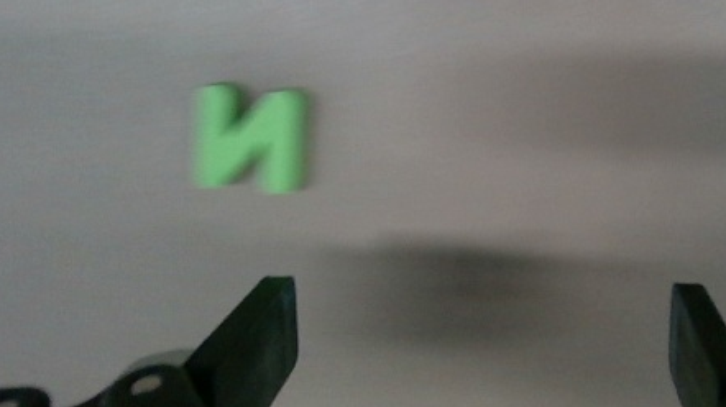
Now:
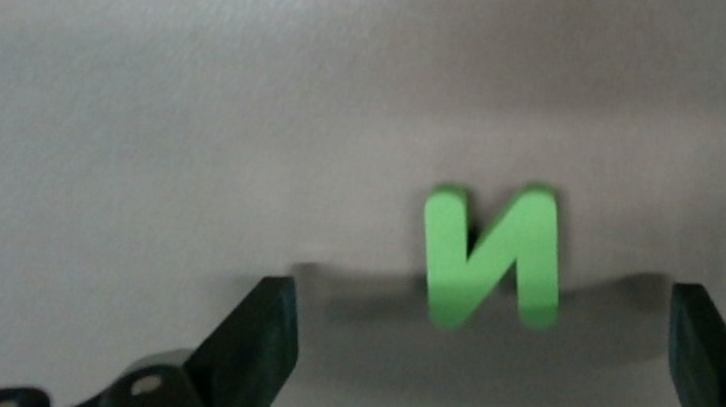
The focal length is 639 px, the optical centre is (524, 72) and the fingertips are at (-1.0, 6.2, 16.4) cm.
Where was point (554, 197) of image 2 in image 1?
[304, 97]
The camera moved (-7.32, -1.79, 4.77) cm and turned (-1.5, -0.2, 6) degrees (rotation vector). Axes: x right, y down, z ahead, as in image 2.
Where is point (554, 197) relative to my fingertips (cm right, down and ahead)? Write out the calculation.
In image 1: (304, 97)
Lens distortion: small
Without the rotation = (304, 97) rotated by (1.5, 0.2, -6) degrees = (310, 103)
Shift in x = 310 - 554 = -244 px
Pixels from centre = 310 - 524 = -214 px
Depth = (focal length * move right - pixels from centre * move ahead) / shift = (639 * (-7.32) - (-214) * 4.77) / (-244) = (-4677.48 - (-1020.78)) / (-244) = -3656.7 / (-244) = 15.0 cm
Right of the camera = (x - centre x) * depth / focal length = (554 - 524) * 15.0 / 639 = 0.7 cm
Down from the camera = (y - centre y) * depth / focal length = (197 - 72) * 15.0 / 639 = 2.9 cm
From the fingertips = (right, down, depth) - fingertips = (0.7, 2.9, 15.0) - (-1.0, 6.2, 16.4) = (1.7, -3.3, -1.4) cm
Between the fingers? no
